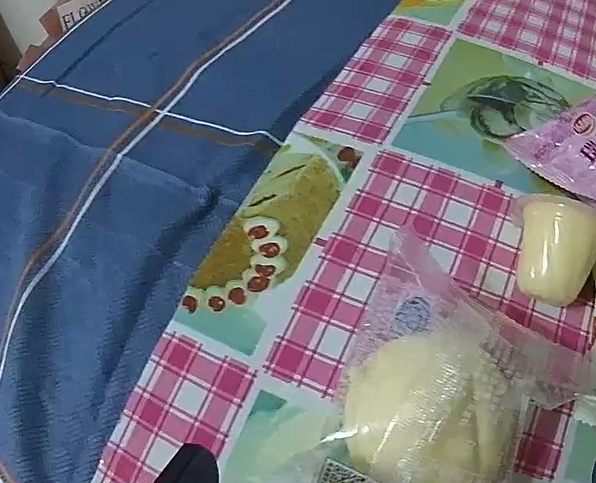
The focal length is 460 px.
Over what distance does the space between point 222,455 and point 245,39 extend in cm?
26.0

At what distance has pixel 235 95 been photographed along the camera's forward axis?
264mm

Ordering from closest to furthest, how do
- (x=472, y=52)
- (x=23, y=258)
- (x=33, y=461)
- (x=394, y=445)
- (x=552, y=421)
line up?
1. (x=394, y=445)
2. (x=552, y=421)
3. (x=33, y=461)
4. (x=23, y=258)
5. (x=472, y=52)

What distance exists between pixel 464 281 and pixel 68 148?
24.7 cm

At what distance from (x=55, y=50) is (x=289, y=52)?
232 millimetres

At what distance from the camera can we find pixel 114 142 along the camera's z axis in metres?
0.26

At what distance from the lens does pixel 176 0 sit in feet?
1.16

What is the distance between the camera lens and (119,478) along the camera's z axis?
0.517 feet

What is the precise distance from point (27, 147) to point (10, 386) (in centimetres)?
16.7

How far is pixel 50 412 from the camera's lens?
0.579 ft

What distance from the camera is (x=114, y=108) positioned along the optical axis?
0.911ft

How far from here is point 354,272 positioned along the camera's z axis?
19.1 centimetres

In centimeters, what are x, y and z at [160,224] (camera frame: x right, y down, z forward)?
(-6.8, -1.0, 21.9)

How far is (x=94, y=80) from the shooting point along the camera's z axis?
30.3cm

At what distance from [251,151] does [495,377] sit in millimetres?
165

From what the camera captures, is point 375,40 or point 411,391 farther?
point 375,40

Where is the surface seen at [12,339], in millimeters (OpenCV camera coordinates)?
(-150, 41, 199)

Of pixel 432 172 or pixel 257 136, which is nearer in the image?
pixel 432 172

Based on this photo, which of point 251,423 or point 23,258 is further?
point 23,258

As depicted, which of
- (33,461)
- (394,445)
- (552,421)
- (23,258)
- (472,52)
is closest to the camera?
(394,445)

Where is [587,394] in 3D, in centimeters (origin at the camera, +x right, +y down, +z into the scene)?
(10.1, 5.2, 13.2)

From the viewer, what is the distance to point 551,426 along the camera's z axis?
144mm

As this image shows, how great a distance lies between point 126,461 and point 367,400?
0.351 ft
